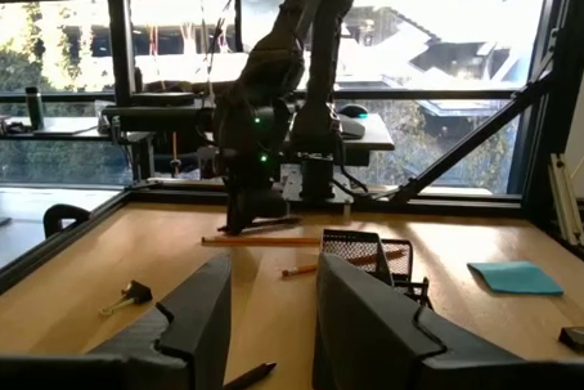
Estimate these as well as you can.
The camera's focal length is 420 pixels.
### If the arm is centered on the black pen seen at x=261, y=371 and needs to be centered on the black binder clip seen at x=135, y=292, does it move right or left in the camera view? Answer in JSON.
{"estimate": "left"}

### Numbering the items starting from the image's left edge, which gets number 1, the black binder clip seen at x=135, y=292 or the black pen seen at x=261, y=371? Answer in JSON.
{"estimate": "the black binder clip"}

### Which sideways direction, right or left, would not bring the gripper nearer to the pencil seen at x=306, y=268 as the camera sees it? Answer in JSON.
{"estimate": "left"}

